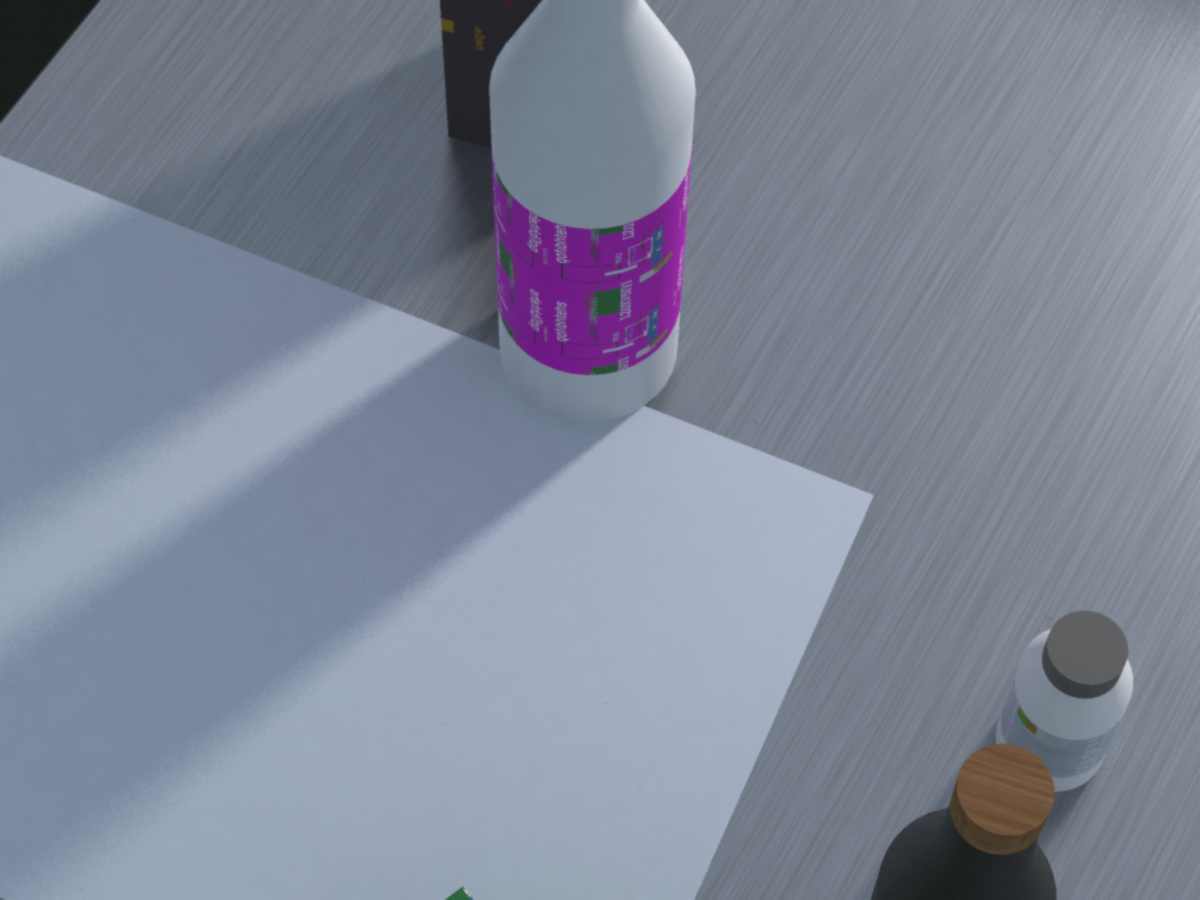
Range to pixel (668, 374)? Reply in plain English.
I'd estimate 118.9 cm.
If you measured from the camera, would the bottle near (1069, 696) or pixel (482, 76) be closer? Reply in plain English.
Should be the bottle near (1069, 696).
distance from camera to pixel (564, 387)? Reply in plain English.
Somewhere near 115.9 cm.
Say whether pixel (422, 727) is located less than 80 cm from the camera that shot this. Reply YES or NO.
NO
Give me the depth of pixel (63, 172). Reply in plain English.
Its depth is about 124.0 cm.
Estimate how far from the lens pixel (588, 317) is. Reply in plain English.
That's 110.7 cm.
